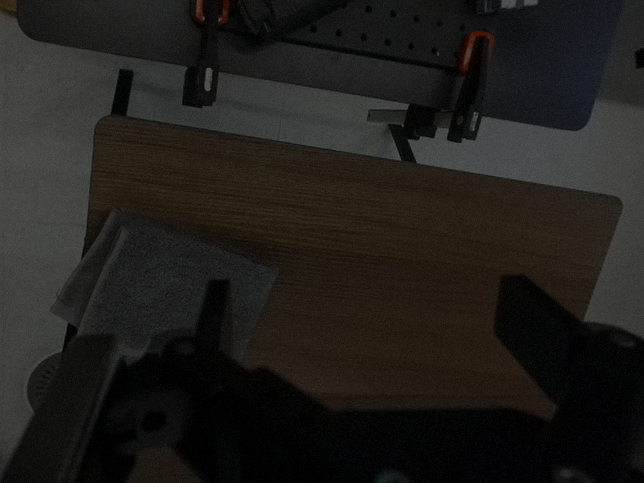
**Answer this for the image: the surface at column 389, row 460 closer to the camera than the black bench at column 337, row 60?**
Yes

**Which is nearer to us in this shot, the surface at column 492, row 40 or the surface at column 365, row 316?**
surface at column 492, row 40

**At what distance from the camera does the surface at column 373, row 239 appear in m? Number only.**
0.548

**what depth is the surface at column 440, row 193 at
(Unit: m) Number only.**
0.553

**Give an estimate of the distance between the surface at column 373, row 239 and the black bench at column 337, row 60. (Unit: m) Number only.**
0.191

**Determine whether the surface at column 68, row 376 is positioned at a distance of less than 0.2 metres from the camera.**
Yes

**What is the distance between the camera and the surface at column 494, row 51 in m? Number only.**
0.499

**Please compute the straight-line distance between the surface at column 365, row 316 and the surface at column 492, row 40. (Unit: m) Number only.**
0.312

